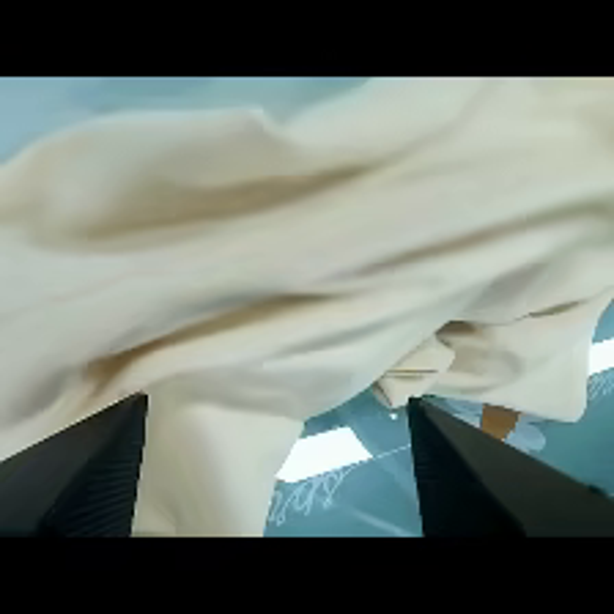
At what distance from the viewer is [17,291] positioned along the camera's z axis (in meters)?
0.215

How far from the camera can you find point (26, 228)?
211mm

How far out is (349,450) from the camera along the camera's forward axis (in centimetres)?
33.0

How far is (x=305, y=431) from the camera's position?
1.016ft

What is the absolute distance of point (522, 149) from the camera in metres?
0.339

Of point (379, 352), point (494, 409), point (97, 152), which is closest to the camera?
point (97, 152)

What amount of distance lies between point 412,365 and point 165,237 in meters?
0.136

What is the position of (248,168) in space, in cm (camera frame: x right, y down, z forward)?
(-1.5, -5.7, 25.2)

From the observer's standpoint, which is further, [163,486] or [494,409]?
[494,409]

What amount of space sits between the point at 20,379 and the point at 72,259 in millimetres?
45

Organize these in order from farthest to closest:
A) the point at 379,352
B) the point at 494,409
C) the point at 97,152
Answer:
the point at 494,409, the point at 379,352, the point at 97,152

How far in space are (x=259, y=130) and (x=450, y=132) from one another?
0.341ft

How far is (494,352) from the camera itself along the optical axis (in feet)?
1.200

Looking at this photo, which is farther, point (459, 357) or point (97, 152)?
point (459, 357)

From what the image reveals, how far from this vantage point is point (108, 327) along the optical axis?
9.23 inches

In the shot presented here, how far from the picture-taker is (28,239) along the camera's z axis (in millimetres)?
213

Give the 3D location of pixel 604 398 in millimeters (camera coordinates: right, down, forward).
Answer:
(224, 57, 463)

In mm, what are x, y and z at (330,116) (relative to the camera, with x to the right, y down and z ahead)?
(18, -81, 266)

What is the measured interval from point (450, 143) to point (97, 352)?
0.186m

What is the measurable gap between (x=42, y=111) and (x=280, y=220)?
99 millimetres

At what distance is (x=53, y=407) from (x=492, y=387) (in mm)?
247

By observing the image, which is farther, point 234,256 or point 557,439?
point 557,439

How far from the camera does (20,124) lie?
0.202m
